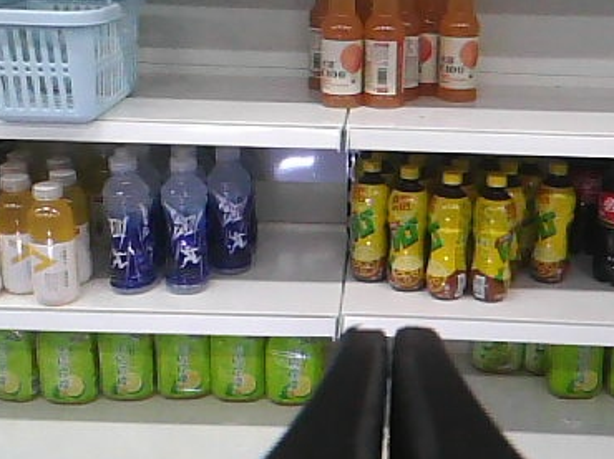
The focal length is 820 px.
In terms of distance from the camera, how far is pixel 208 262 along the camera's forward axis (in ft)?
4.459

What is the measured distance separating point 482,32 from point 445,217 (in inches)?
13.57

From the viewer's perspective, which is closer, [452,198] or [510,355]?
[452,198]

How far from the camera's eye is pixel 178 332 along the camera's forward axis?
128.9 cm

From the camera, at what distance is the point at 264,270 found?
1412 mm

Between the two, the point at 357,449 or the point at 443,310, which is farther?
the point at 443,310

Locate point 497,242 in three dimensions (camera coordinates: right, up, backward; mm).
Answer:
(253, -19, -1084)

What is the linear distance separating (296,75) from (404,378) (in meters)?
1.416

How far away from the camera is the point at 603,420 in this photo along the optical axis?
120.9 cm

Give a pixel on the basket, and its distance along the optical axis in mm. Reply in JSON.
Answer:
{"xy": [45, 60], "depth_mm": 1113}

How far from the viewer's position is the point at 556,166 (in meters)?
1.124

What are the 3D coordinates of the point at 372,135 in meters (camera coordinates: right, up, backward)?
(0.079, 0.115, -0.996)

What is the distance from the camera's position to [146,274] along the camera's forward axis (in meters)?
1.342

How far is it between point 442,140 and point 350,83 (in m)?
0.162

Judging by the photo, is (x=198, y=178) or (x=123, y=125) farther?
(x=198, y=178)

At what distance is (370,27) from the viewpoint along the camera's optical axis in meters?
1.233

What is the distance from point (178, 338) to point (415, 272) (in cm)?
50.4

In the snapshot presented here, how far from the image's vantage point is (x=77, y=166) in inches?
54.52
